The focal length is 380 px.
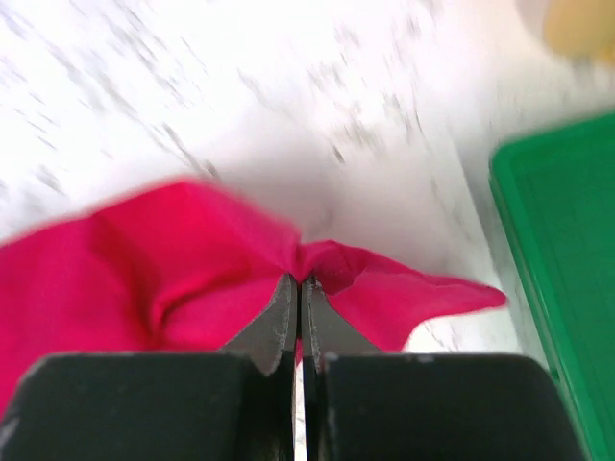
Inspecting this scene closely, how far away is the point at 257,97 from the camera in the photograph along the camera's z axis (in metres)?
0.377

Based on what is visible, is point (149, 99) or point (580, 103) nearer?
point (580, 103)

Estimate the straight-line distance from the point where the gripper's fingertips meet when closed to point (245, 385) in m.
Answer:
0.111

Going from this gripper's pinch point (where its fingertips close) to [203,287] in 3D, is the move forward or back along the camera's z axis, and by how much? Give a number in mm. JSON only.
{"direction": "forward", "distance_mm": 158}

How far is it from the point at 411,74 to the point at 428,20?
0.056 metres

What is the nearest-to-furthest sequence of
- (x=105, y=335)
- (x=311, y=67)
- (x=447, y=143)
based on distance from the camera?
1. (x=105, y=335)
2. (x=447, y=143)
3. (x=311, y=67)

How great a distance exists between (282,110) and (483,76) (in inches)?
7.55

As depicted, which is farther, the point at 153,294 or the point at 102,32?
the point at 102,32

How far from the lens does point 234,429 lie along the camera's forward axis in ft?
0.113

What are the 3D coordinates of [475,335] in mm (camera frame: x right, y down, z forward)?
(148, 91, 326)

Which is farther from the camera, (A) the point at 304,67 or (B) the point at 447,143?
(A) the point at 304,67

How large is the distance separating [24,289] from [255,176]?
0.769 feet

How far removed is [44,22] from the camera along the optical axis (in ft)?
1.395

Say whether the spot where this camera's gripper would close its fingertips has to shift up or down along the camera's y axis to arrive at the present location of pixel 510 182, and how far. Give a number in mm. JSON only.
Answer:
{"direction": "up", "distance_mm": 56}

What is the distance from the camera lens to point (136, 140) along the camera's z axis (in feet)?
1.291

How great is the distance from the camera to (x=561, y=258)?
1.050ft

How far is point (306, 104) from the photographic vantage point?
0.368m

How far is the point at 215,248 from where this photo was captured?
30.9cm

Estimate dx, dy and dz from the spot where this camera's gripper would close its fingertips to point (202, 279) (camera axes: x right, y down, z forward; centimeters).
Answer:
(-8.3, 1.8, 15.8)

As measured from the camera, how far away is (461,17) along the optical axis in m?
0.352

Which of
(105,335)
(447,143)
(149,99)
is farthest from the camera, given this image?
(149,99)

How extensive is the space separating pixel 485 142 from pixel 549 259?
0.117 meters

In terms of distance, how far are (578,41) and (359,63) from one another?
182 mm

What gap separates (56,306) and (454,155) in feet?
1.238

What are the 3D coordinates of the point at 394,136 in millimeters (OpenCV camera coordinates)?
(83, -89, 352)

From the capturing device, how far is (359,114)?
0.359 metres

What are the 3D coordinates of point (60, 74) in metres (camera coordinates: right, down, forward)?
(-0.275, -0.176, 0.416)
